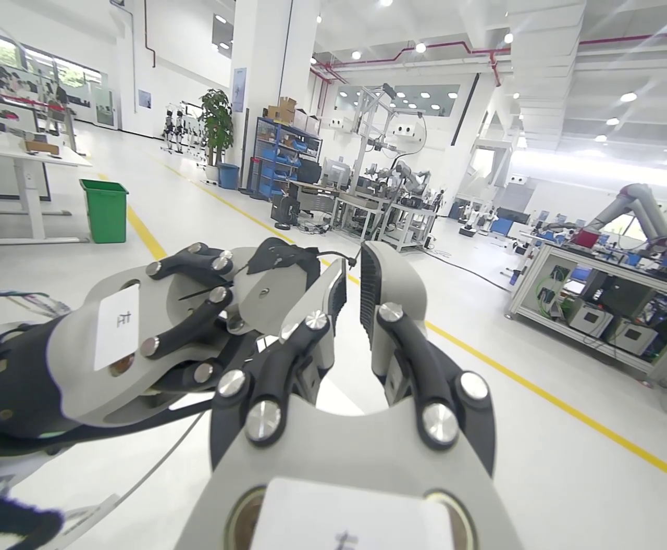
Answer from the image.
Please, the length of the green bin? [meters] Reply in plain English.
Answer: Tip to tip, the green bin measures about 0.54 m.
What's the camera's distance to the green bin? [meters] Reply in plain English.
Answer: The z-distance from the camera to the green bin is 1.83 m.
